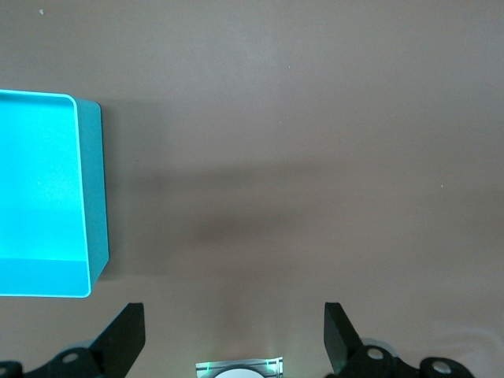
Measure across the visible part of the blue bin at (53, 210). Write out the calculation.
Actual span ≈ 32.7 cm
Opposite edges: (54, 94), (54, 296)
Span in pixels = 296 - 94 = 202 px
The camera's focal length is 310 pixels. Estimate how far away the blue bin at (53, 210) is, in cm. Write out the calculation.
Distance from the camera = focal length × actual span / span in pixels = 310 × 32.7 / 202 = 50.2 cm
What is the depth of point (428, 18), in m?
0.495
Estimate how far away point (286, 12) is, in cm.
47.8
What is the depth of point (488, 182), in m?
0.592
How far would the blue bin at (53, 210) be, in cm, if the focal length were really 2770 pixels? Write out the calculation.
Distance from the camera = focal length × actual span / span in pixels = 2770 × 32.7 / 202 = 448.4 cm
